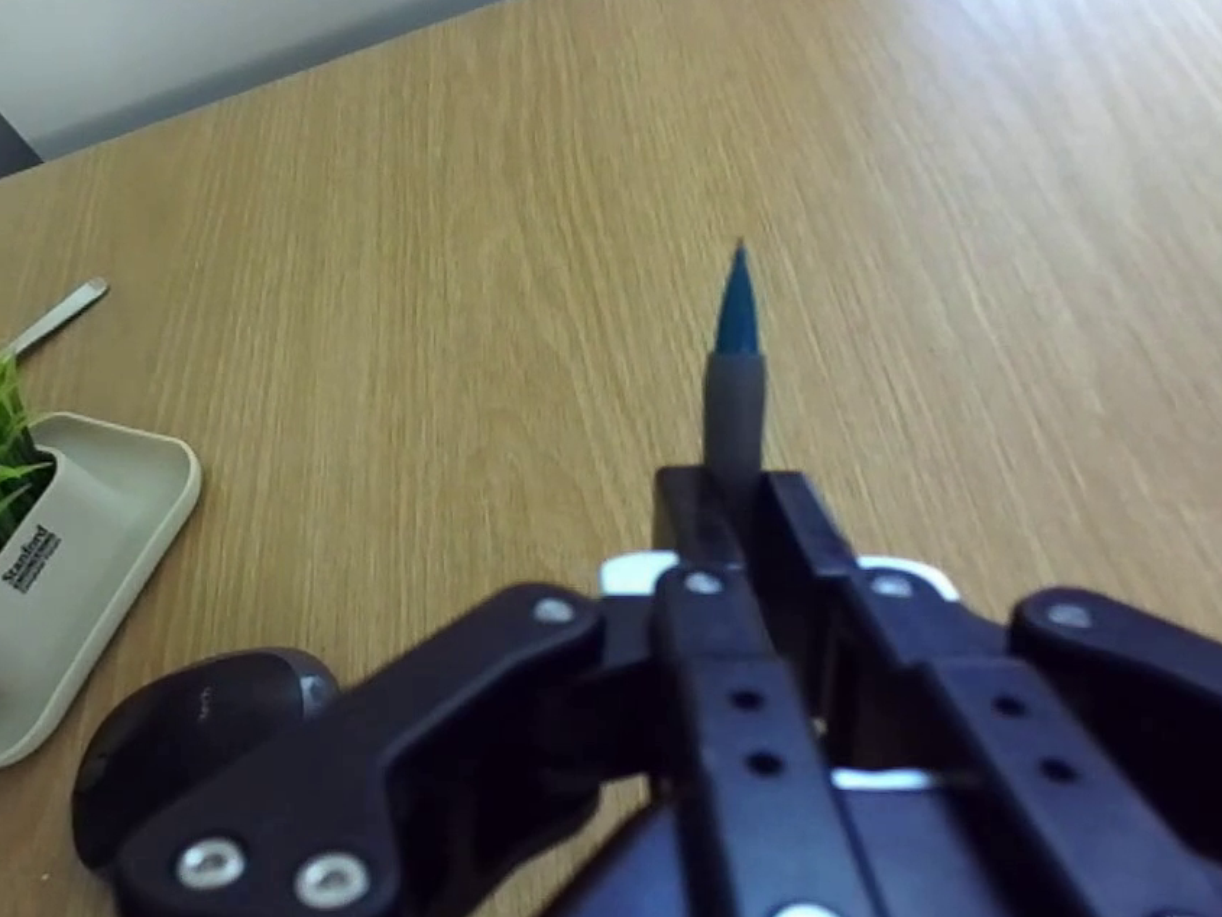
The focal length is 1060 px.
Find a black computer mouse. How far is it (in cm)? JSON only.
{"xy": [233, 699], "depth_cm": 32.9}
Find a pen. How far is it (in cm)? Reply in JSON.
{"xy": [733, 362], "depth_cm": 15.5}
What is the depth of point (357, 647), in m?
0.35
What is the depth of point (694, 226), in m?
0.42
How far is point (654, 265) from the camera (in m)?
0.41
